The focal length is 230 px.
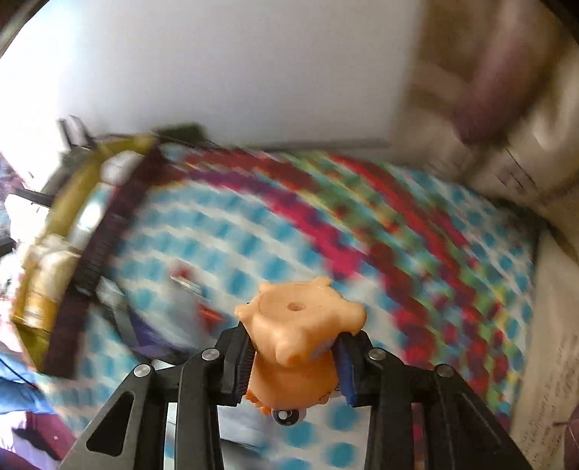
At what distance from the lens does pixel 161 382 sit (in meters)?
0.059

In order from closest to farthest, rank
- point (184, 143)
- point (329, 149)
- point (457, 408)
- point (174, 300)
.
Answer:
1. point (457, 408)
2. point (174, 300)
3. point (329, 149)
4. point (184, 143)

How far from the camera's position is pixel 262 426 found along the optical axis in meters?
0.134

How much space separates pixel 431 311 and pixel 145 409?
0.681 feet

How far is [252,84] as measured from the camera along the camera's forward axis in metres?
0.239

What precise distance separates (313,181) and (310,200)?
0.095 ft

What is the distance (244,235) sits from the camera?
0.751 ft

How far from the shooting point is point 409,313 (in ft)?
0.554

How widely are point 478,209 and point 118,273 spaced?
446 millimetres

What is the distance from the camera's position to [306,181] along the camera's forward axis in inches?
10.26

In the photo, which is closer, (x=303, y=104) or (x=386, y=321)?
(x=386, y=321)

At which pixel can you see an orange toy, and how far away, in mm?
(298,335), 76 mm

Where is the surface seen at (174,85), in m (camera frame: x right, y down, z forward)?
(-0.163, -0.216, 0.253)

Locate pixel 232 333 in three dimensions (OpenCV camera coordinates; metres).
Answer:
(-0.024, 0.041, 0.090)

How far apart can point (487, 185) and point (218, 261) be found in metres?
0.308

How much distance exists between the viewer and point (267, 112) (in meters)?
0.267

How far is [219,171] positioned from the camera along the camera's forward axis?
0.938 ft

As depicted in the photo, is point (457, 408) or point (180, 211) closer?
point (457, 408)
